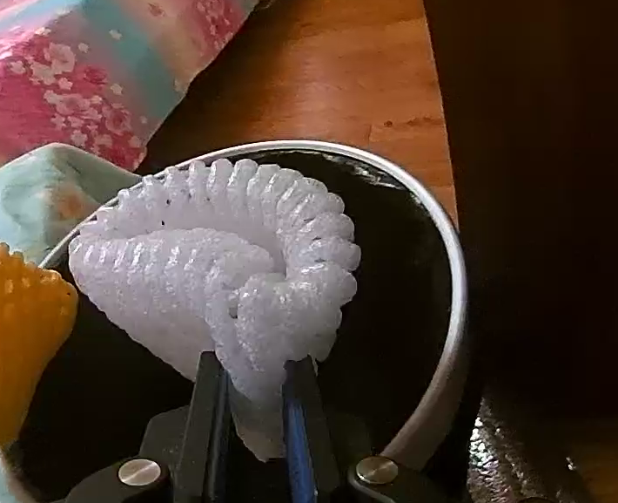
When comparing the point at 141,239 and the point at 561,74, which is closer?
the point at 141,239

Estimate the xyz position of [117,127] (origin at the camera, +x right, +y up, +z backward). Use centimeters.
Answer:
(-34.7, 22.6, -92.7)

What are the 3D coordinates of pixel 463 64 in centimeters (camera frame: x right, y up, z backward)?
(8.6, 10.0, -27.5)

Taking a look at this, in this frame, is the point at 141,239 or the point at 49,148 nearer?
the point at 141,239

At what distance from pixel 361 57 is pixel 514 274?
1118 mm

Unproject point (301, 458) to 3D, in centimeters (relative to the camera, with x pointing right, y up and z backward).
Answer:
(-0.1, -3.3, -8.2)

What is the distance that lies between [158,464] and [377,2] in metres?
1.742

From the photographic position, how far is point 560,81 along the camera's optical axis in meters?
0.269

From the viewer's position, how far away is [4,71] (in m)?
0.713

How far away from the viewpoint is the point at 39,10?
35.98 inches

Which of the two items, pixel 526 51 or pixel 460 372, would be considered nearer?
pixel 460 372

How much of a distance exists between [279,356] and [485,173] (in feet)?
0.838

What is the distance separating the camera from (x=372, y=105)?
1180mm

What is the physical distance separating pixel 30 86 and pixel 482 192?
0.737 m

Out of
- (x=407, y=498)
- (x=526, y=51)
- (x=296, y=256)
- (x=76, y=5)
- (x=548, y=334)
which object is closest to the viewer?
(x=407, y=498)

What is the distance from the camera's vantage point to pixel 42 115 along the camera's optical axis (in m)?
0.776

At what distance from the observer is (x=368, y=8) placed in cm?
158.0

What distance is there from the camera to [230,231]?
11.9cm

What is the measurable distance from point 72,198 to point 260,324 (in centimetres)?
32.3

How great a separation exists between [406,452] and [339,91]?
1207 mm

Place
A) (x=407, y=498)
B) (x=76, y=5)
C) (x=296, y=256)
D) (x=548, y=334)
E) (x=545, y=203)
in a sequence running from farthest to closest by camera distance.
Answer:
(x=76, y=5)
(x=548, y=334)
(x=545, y=203)
(x=296, y=256)
(x=407, y=498)

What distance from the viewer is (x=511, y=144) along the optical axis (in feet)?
0.992

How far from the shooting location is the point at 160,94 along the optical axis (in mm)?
1057
